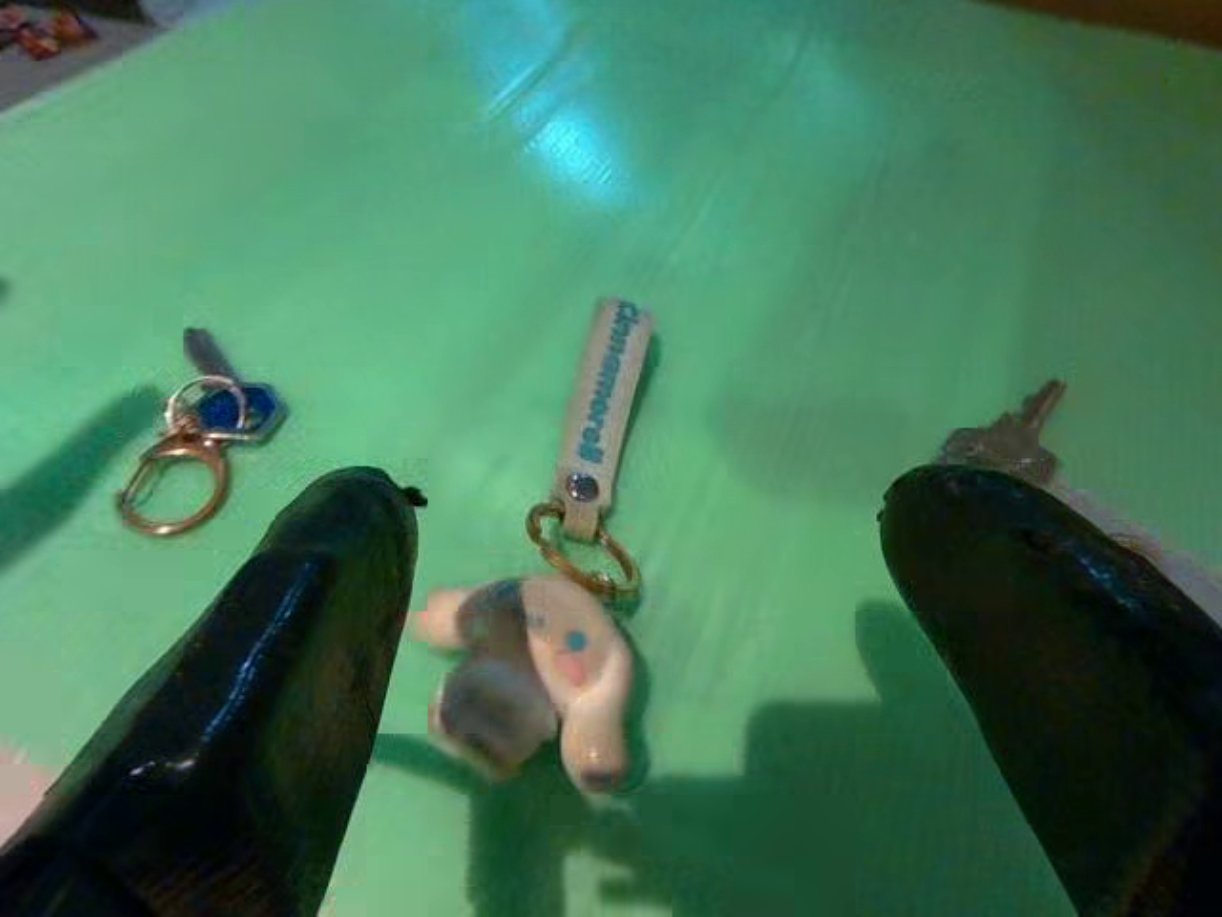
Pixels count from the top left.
Query: Regarding the picture, is the pink pig keychain down or up from the white tag?
Result: down
Query: For a robot that picked up the blue-headed key, which way would it carry it to reach the white tag, left or right in the frame?
Result: right
Query: Please say whether the white tag is narrow enough for gripper fingers that open to 0.03m. True or false?
Result: True.
Query: in the picture, is the pink pig keychain down or up relative to the blue-headed key?
Result: down
Query: To end up at the pink pig keychain, should the blue-headed key be nudged left or right?
Result: right
